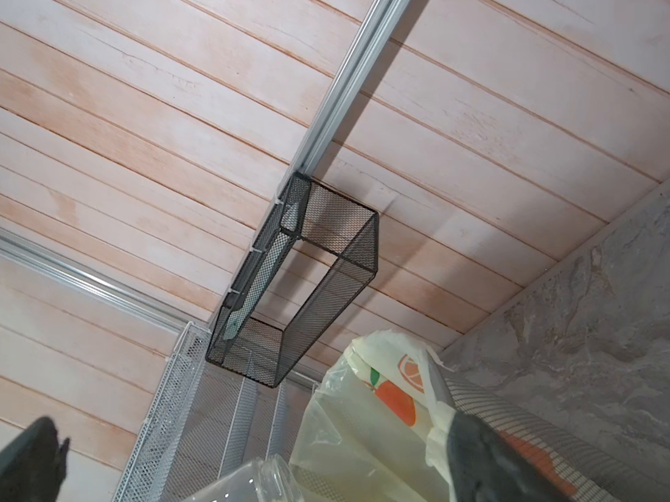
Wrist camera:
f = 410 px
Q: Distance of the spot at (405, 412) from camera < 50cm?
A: Yes
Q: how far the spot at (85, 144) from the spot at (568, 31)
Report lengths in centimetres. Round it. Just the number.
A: 68
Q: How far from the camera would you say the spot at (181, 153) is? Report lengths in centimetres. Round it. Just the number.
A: 62
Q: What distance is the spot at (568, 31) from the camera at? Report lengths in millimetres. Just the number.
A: 465
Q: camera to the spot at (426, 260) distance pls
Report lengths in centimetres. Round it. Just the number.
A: 69
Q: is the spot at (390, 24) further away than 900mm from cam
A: No
